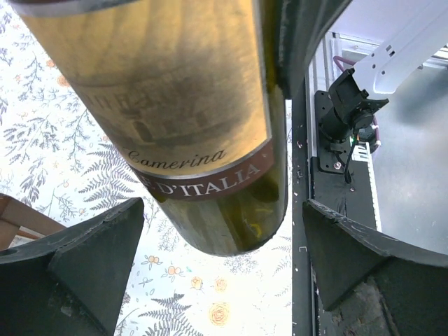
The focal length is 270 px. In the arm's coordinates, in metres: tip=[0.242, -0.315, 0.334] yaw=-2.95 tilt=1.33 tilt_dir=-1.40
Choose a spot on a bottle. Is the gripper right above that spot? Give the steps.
Bottle: pixel (175, 77)
Spot straight below the gripper: (221, 205)
Error right in the picture ≈ -0.022 m
Error up in the picture ≈ 0.004 m
Picture right, in the arm's axes = (cos(yaw), sin(yaw)) = (cos(-2.95), sin(-2.95)) = (-0.982, -0.190)
Picture up, in the arm's axes = (-sin(yaw), cos(yaw)) = (0.190, -0.982)
Move = error right × picture right + error up × picture up = -0.022 × (-0.982, -0.190) + 0.004 × (0.190, -0.982) = (0.022, 0.000) m
New position = tip + move = (0.242, -0.315) + (0.022, 0.000) = (0.264, -0.315) m
Length of the move = √(0.022² + 0.000²) = 0.022 m
Lined up (within 0.02 m)? 0.022 ≥ 0.02, so no
